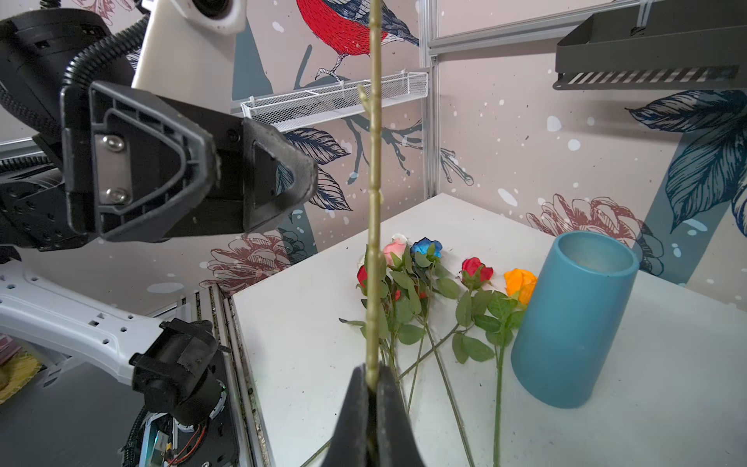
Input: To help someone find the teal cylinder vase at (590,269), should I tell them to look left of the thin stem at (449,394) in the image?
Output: no
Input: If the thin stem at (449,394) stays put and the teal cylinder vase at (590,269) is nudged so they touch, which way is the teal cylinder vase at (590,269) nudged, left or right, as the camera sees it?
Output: left
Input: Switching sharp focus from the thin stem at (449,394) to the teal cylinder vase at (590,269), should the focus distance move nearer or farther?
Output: nearer
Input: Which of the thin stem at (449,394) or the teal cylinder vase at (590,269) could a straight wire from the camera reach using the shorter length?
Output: the teal cylinder vase
